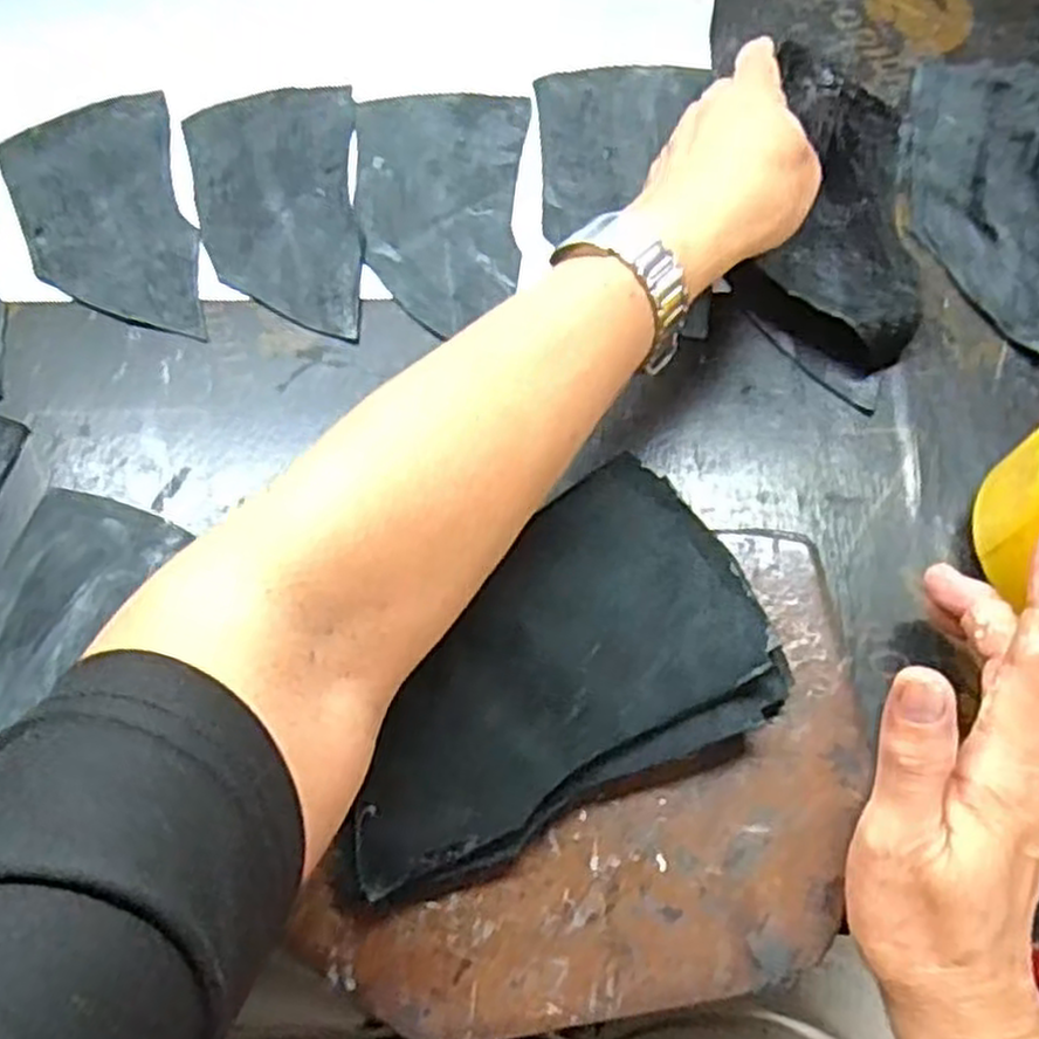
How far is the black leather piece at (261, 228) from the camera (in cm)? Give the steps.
Edge pixels: (319, 87), (319, 332)
Real size ≈ 13.0 cm
Apparent size = 332 - 87 = 245 px
Focal length ≈ 880 px
Depth = focal length * real size / apparent size = 880 * 13.0 / 245 = 46.7 cm
